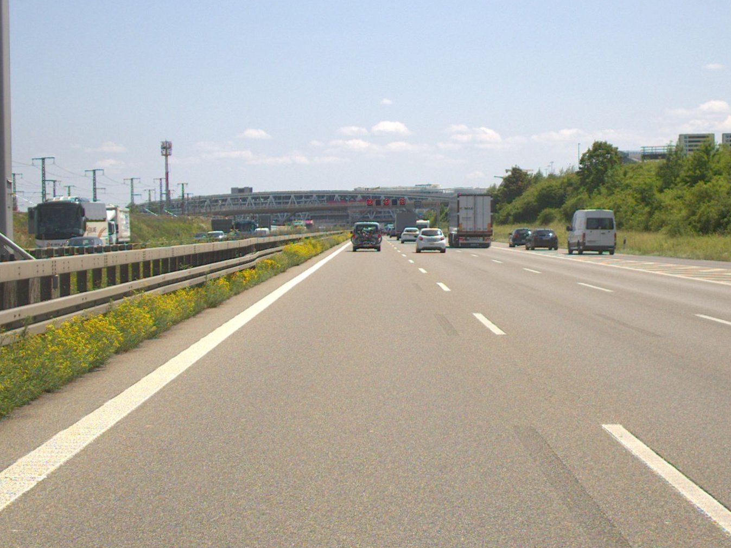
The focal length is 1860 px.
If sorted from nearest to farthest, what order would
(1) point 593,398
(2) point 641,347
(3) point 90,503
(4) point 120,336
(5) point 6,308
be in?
(3) point 90,503
(1) point 593,398
(5) point 6,308
(4) point 120,336
(2) point 641,347

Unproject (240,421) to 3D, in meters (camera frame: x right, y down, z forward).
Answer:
(-0.93, 1.10, 13.96)

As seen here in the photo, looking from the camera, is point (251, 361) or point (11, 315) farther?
point (251, 361)

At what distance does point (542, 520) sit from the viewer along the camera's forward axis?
31.3 ft

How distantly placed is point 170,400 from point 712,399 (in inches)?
180

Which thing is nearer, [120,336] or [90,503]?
[90,503]

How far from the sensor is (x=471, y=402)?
15585 millimetres

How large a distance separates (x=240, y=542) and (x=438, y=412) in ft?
20.2

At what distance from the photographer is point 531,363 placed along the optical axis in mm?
19231

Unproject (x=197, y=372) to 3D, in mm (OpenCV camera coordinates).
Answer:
(-1648, 959, 18230)

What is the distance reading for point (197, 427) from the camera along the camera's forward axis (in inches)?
532

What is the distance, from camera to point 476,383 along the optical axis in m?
17.4

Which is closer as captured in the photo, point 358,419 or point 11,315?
point 358,419

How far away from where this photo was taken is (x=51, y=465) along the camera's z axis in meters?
11.4

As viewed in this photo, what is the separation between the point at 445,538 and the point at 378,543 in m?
0.45

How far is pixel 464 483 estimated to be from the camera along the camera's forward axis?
1064 cm

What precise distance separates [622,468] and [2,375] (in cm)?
493

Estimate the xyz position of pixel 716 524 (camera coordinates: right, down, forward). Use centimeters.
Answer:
(176, 125, 930)

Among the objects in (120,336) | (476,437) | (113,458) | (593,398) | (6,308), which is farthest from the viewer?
(120,336)

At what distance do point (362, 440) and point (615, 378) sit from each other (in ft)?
17.8

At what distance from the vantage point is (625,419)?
1423 cm

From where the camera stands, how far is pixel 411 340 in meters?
23.1

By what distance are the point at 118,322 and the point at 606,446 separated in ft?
26.5
